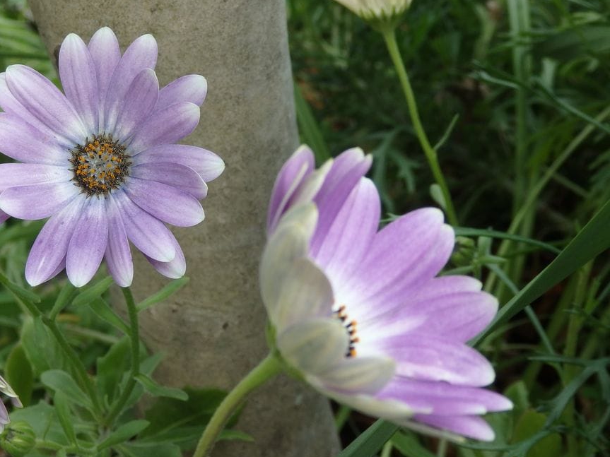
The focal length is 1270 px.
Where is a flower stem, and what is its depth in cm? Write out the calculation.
Pixel: (418, 121)
Opposite edges: (386, 29), (454, 224)
Span in the image = √((454 − 386)² + (224 − 29)²) = 207 px
True span ≈ 6.1 cm
Distance from the camera = focal length × true span / span in the image = 1270 × 6.1 / 207 = 37.4 cm
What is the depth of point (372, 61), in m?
0.552
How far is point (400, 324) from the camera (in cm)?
27.3
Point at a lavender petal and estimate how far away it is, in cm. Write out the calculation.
Pixel: (79, 79)
Opposite edges: (68, 34), (92, 129)
Span in the image = √((92 − 68)² + (129 − 34)²) = 98 px
True span ≈ 2.3 cm
Distance from the camera = focal length × true span / span in the image = 1270 × 2.3 / 98 = 29.8 cm
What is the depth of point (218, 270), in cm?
36.8
